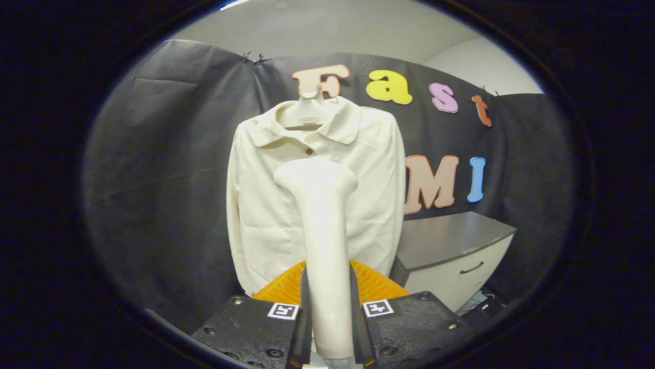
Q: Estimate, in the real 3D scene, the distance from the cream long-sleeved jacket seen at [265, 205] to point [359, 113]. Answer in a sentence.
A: The real-world distance between the cream long-sleeved jacket seen at [265, 205] and point [359, 113] is approximately 31.5 centimeters.
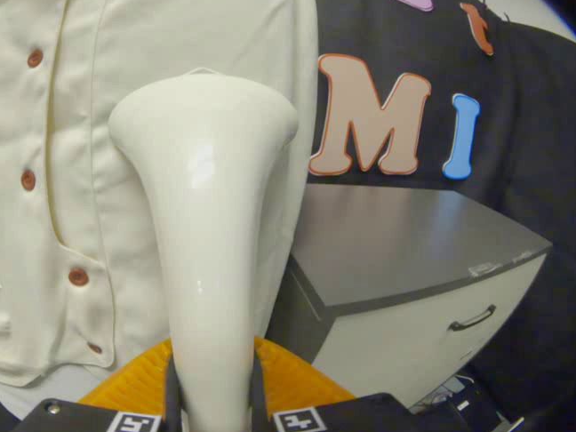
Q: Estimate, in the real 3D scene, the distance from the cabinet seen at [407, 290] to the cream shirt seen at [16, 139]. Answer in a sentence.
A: The real-world distance between the cabinet seen at [407, 290] and the cream shirt seen at [16, 139] is approximately 32.5 centimeters.
